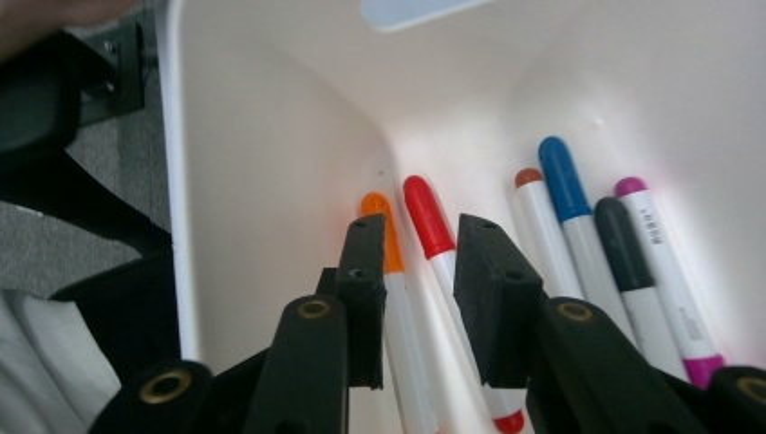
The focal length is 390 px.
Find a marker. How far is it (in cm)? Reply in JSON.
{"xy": [703, 360], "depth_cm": 17.2}
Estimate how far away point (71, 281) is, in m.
1.04
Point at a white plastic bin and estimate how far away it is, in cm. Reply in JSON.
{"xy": [322, 107], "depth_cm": 18.1}
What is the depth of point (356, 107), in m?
0.20
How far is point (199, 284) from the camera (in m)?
0.08
